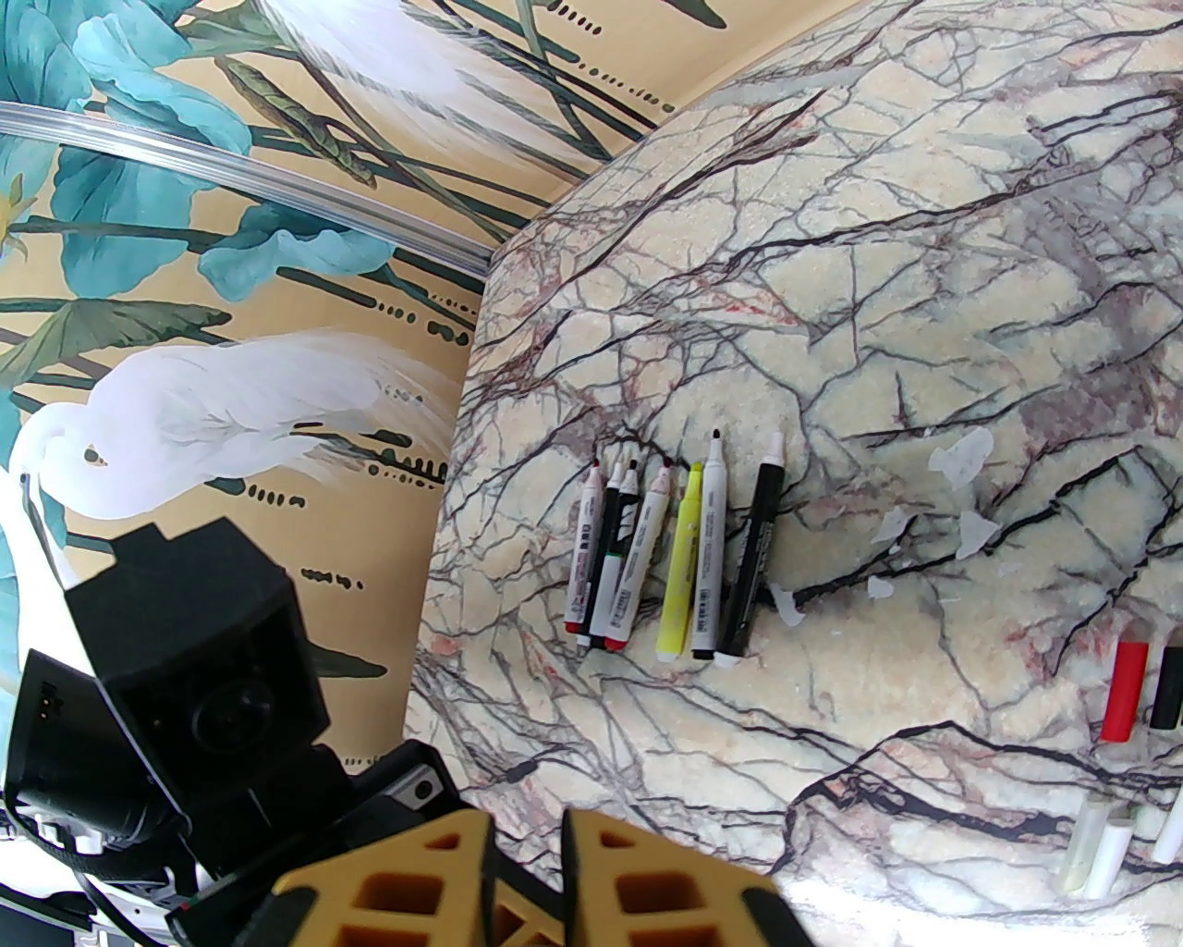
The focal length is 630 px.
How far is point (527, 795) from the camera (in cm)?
44.6
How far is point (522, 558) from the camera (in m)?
0.544
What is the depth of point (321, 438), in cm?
74.3
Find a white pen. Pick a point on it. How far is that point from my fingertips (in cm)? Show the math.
Where the fingertips would meet: at (548, 789), depth ≈ 9.0 cm
White pen: at (651, 521), depth ≈ 39.6 cm
Ahead = object depth - fingertip depth = 39.6 - 9.0 = 30.6 cm
Right of the fingertips ≈ 7.2 cm
Down from the fingertips ≈ -2.3 cm
Total distance = √(ahead² + right² + down²) = √(30.6² + 7.2² + (-2.3)²) = 31.5 cm
